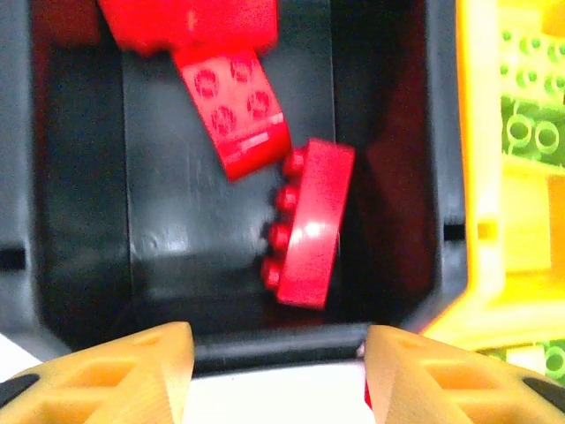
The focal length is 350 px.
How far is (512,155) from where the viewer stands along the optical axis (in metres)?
0.16

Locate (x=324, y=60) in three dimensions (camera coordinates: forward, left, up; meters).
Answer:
(0.169, -0.023, 0.075)

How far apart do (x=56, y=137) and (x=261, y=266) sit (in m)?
0.10

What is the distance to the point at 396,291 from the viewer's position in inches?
4.68

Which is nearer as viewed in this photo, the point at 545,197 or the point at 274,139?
the point at 274,139

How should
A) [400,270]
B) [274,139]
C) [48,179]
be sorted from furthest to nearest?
[274,139] → [400,270] → [48,179]

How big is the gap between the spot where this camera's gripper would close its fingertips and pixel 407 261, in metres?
0.05

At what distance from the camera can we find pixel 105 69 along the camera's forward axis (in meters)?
0.13

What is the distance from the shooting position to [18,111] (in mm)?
78

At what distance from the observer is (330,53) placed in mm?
169

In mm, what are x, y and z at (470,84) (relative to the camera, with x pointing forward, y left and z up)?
(95, -54, 36)

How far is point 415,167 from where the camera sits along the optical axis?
0.10 metres

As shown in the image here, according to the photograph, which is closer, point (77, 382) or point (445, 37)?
point (77, 382)

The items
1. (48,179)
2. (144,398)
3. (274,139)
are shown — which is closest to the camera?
(144,398)

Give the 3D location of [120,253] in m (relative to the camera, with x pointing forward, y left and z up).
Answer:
(0.143, 0.064, -0.016)

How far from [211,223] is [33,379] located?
0.337 feet

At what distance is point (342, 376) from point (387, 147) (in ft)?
0.39

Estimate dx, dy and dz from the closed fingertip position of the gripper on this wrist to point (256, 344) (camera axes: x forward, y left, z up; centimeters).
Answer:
(2.9, 0.8, -1.1)

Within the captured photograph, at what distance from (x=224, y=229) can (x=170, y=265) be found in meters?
0.03

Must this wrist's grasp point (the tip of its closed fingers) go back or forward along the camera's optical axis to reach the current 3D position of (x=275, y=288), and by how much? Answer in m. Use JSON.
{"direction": "forward", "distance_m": 0.044}

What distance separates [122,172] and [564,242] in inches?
8.84

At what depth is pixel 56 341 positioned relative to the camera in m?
0.09

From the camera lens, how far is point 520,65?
16.2cm

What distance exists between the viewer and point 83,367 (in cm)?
6.9

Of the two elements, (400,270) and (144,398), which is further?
(400,270)

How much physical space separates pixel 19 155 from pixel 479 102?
11.8 centimetres

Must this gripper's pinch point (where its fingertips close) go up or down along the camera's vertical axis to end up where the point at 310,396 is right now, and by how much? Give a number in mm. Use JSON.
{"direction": "down", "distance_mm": 56}
